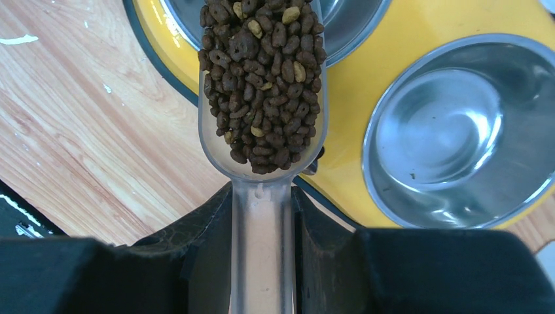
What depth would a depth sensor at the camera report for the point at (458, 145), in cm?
22.5
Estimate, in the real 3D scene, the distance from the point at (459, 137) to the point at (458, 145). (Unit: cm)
0.7
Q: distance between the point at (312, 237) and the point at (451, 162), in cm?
20.4
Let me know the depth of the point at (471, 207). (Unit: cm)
21.3
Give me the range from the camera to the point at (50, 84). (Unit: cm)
21.9
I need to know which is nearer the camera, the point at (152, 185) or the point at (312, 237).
point at (312, 237)
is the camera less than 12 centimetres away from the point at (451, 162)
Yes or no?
no
